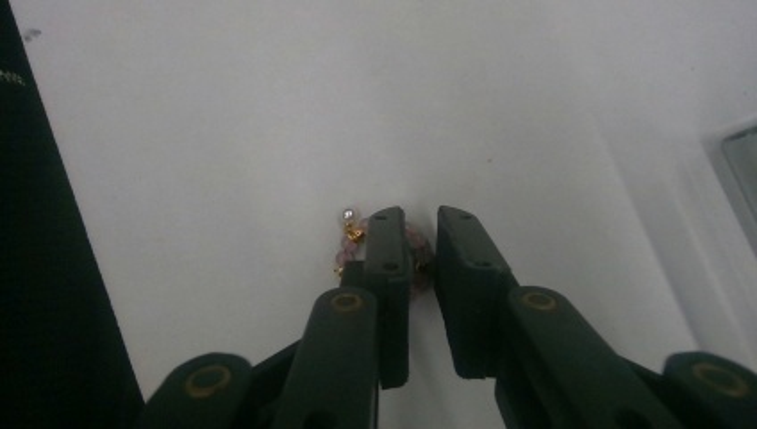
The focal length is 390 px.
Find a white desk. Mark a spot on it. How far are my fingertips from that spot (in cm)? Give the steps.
Where the fingertips would meet: pixel (408, 237), depth: about 11.2 cm
White desk: pixel (222, 134), depth: about 11.5 cm
Forward = object depth - fingertip depth = 11.5 - 11.2 = 0.3 cm
Right of the fingertips: about -5.5 cm
Down from the fingertips: about -3.0 cm
Straight-line distance = sqrt(forward^2 + right^2 + down^2) = sqrt(0.3^2 + (-5.5)^2 + (-3.0)^2) = 6.3 cm
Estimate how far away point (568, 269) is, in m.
0.111
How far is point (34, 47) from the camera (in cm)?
11.8
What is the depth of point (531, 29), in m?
0.119
